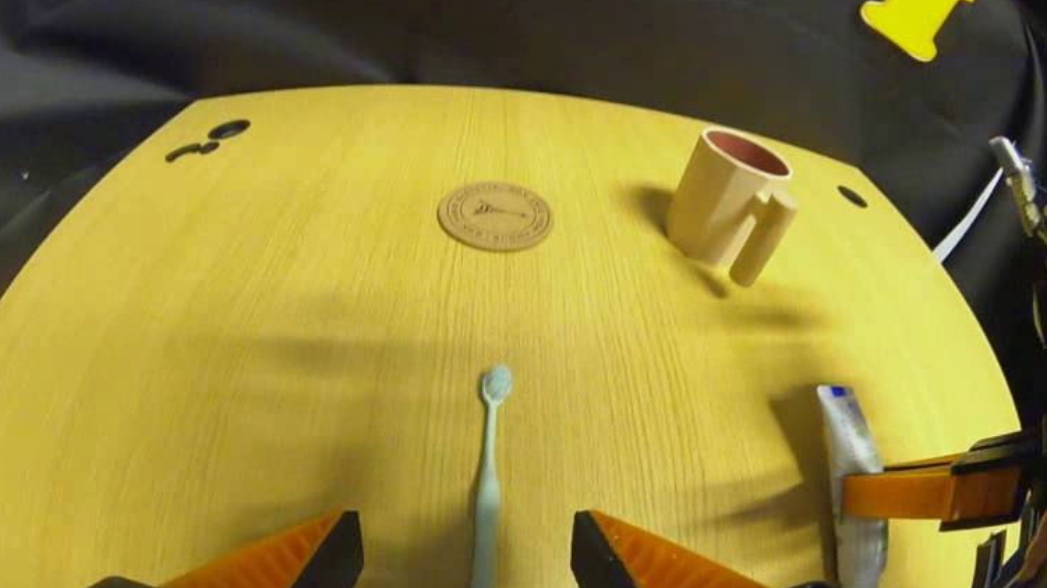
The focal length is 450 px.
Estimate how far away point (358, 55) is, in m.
0.482
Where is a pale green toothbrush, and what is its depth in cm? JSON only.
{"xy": [481, 523], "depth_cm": 18.5}
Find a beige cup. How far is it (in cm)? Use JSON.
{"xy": [724, 205], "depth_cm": 27.9}
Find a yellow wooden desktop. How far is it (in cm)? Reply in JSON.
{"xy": [253, 342], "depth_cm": 24.5}
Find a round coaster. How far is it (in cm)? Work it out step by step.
Location: (495, 216)
Opposite edges: (437, 216), (552, 216)
Apparent size = 552 - 437 = 115 px
Actual size ≈ 9.4 cm
Distance from the camera = focal length × actual size / apparent size = 450 × 9.4 / 115 = 36.8 cm
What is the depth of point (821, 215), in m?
0.432
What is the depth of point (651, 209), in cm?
38.0
